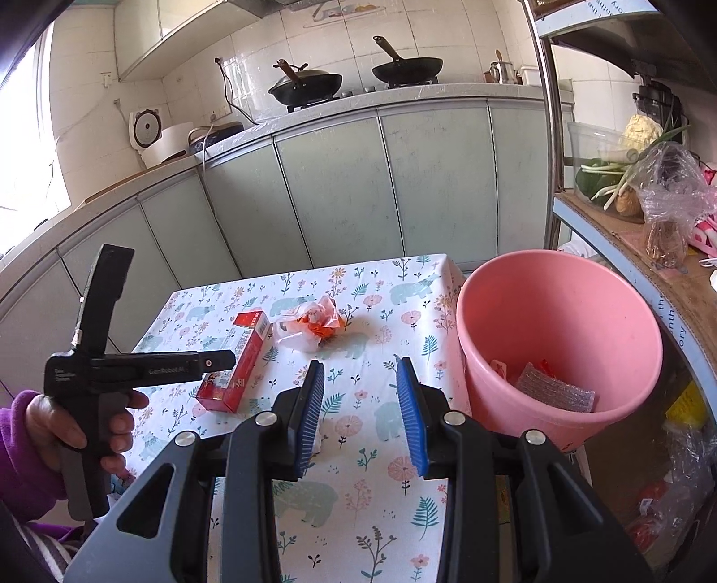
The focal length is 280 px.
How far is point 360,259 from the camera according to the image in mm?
1155

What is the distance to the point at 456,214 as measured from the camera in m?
0.984

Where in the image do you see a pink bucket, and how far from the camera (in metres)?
(560, 292), 0.282 metres

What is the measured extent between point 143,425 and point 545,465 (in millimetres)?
387

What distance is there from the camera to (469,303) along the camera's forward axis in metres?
0.260

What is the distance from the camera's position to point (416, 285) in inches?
13.47

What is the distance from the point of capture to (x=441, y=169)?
88.9cm

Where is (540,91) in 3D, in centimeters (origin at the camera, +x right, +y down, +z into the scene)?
(65.0, -73.7, 62.2)

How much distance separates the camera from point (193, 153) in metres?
0.921

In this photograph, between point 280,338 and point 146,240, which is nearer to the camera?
point 280,338

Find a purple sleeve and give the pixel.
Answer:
(26, 443)

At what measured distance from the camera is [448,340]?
0.835ft

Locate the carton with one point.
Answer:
(241, 358)

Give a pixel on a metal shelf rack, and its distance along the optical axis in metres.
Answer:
(555, 134), 0.382 metres

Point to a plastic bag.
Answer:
(667, 192)

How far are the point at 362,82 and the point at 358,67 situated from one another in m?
0.100

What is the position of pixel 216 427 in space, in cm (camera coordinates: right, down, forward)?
(-14.5, 13.3, 23.0)

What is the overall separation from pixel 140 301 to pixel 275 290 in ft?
2.052

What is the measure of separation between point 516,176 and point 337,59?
109.8cm

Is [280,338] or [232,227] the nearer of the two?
[280,338]

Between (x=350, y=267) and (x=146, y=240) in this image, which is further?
(x=146, y=240)

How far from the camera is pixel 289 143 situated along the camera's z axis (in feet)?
2.908
